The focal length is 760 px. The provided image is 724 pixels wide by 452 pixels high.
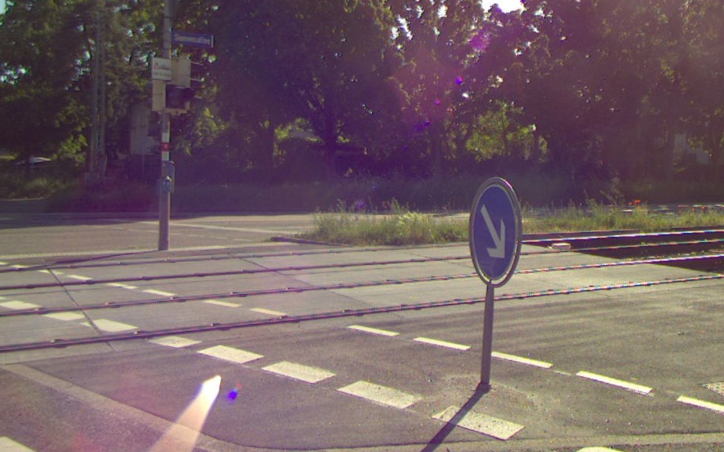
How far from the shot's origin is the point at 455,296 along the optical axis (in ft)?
26.6

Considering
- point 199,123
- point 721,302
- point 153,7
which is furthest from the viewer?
point 199,123

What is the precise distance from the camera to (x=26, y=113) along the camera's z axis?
3372 centimetres

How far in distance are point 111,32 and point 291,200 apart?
3632 cm

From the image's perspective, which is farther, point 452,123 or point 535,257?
point 452,123

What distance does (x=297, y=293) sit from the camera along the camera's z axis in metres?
7.96

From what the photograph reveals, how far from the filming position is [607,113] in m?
54.2

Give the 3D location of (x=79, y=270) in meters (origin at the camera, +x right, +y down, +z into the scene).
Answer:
(-3.48, 0.53, 9.56)

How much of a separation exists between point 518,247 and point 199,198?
2435 centimetres

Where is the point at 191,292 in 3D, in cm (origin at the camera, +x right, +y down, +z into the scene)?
(-177, 66, 803)

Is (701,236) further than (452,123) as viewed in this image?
No

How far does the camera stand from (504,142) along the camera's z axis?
54100 millimetres

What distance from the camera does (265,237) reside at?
13547 mm

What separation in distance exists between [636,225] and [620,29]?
98.1 feet

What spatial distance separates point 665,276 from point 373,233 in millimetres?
5576

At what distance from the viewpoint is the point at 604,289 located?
8.34m

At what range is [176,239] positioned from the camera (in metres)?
13.7

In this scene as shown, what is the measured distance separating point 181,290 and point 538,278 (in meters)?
4.14

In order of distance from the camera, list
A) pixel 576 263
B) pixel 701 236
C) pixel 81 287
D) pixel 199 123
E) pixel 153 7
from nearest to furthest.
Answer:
pixel 81 287, pixel 576 263, pixel 701 236, pixel 153 7, pixel 199 123

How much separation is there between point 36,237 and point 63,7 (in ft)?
170

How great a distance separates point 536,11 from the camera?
48607 mm

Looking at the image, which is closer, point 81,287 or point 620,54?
point 81,287

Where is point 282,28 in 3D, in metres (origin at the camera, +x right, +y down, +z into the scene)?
(-3.13, -7.47, 29.40)
